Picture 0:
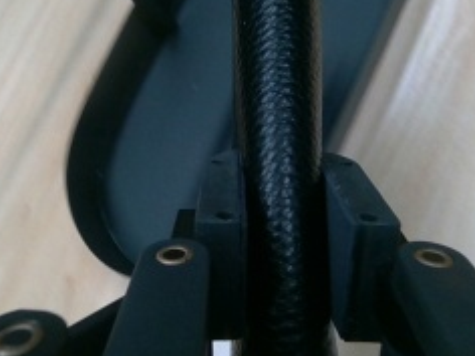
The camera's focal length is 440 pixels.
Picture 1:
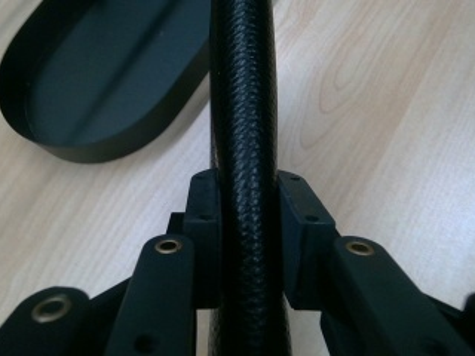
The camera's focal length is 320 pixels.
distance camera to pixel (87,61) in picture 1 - 10.7 in
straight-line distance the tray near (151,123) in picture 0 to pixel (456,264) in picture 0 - 9.2 in
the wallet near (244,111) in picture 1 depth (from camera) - 3.9 in
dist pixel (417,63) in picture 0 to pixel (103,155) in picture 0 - 7.7 in
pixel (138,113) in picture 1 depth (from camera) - 9.6 in
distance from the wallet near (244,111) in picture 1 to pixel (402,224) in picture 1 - 5.8 in
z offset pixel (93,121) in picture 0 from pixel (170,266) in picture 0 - 8.0 in
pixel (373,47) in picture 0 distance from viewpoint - 9.1 in
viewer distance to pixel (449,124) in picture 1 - 8.5 in
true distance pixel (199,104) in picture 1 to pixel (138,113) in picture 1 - 1.9 in
